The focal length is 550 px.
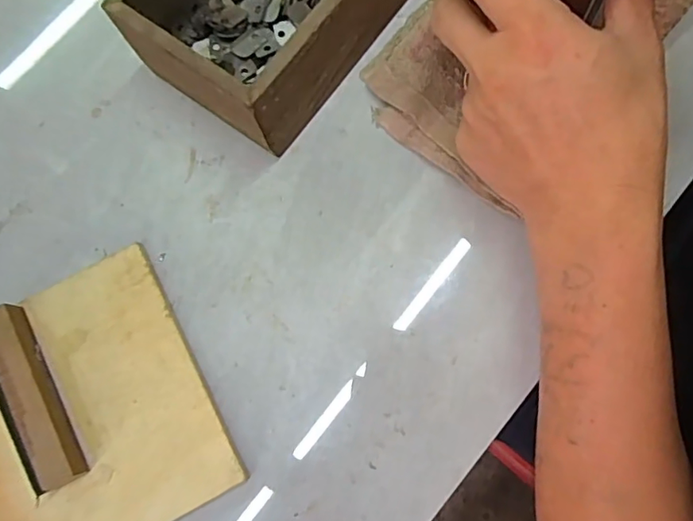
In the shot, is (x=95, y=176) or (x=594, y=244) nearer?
(x=594, y=244)

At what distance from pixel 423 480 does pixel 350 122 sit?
209 mm

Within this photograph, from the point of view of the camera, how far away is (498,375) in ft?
0.95

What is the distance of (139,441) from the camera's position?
0.29 m

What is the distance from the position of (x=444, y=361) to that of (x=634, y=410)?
0.335 feet

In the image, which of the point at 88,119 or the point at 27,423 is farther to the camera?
the point at 88,119

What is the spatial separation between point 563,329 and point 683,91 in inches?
7.62

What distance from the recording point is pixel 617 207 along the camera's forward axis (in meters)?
0.22

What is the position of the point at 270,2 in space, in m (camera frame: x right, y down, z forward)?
(-0.044, -0.150, 0.328)

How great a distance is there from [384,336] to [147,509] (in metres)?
0.15

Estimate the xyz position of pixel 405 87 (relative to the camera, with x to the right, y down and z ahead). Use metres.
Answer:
(0.036, -0.103, 0.328)

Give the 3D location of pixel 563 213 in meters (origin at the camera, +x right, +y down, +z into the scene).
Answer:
(0.094, -0.020, 0.234)

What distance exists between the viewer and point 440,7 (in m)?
0.26

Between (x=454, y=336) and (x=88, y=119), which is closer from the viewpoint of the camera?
(x=454, y=336)

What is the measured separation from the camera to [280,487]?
0.29 m

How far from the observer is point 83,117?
0.35m

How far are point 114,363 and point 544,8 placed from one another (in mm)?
272

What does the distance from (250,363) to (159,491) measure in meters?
0.08

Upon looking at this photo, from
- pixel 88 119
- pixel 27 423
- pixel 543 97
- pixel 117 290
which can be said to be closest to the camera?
pixel 543 97

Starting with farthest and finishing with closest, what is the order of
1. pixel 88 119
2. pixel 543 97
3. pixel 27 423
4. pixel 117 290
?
pixel 88 119 → pixel 117 290 → pixel 27 423 → pixel 543 97

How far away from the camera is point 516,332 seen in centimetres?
29.2

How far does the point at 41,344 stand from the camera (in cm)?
31.0

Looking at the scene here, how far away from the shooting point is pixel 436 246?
0.31m
